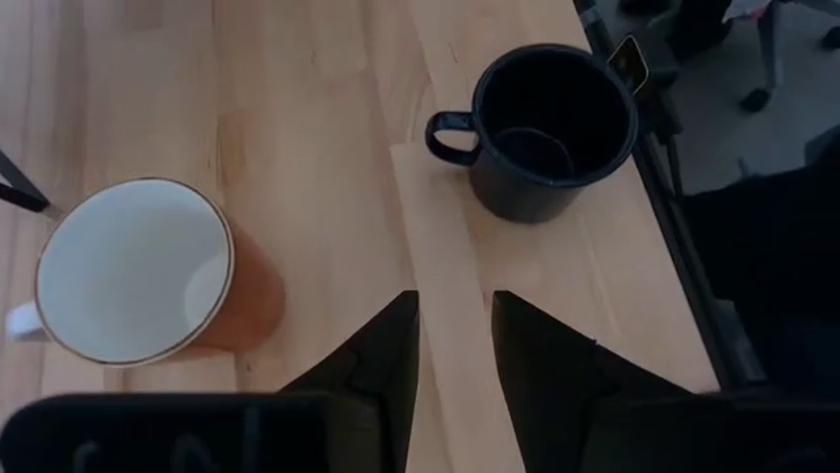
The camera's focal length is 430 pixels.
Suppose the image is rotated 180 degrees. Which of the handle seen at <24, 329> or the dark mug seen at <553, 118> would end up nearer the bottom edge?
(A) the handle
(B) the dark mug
B
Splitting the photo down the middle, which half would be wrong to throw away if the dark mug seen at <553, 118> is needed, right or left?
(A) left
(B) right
B
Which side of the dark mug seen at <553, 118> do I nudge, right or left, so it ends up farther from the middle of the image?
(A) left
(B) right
A
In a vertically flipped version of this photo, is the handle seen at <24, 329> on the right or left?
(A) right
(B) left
B
